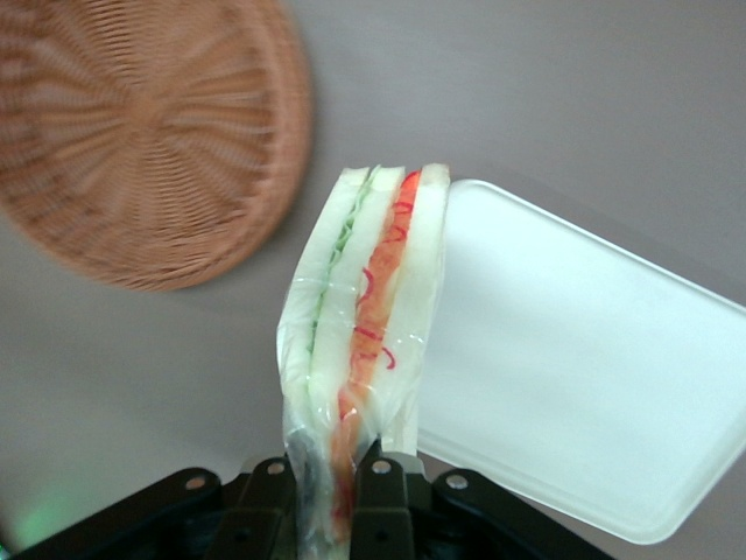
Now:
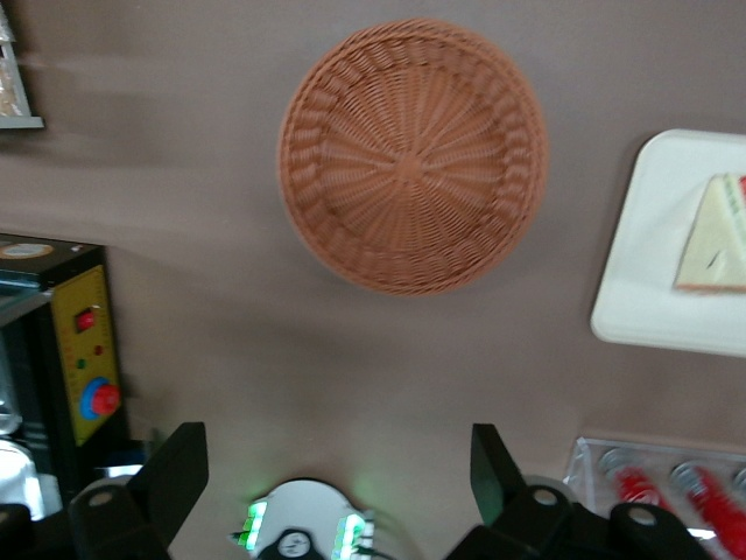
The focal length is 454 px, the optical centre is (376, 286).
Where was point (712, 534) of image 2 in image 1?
out of view
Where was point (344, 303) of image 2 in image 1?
[39, 270]
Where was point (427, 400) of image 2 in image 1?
[129, 430]
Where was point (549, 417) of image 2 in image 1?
hidden
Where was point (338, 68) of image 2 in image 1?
out of view
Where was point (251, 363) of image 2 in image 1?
out of view
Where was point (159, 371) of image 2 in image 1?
out of view
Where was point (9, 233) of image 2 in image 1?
out of view
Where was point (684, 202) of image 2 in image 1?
[483, 271]
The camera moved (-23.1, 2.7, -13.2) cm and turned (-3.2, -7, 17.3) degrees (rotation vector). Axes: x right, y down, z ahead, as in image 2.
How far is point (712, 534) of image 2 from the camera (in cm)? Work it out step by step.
In image 1: out of view, so can't triangulate
Estimated depth ≈ 61.3 cm
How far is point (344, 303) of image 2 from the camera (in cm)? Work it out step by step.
In image 1: (39, 270)
Lens distortion: small
Without the rotation = (39, 270) rotated by (3.2, 7, -17.3) degrees = (124, 332)
Parallax in x = 124 − 344 = -220 px
Pixels from centre = 124 − 376 = -252 px
Depth = (focal length × move right − pixels from centre × move ahead) ÷ parallax = (454 × (-23.1) − (-252) × (-13.2)) ÷ (-220) = (-10487.4 − 3326.4) ÷ (-220) = -13813.8 ÷ (-220) = 62.8 cm
